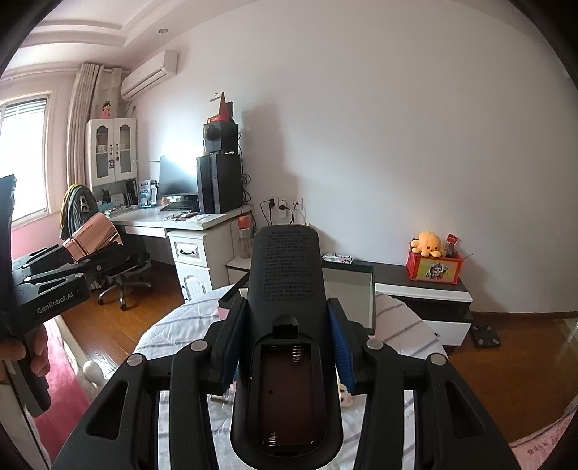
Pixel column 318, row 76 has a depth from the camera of 1.11 metres.
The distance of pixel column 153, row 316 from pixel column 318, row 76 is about 2.06 metres.
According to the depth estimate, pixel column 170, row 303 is 1.60 metres from the camera.
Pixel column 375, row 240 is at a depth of 1.33 metres.
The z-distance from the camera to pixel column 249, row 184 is 1.52 metres.
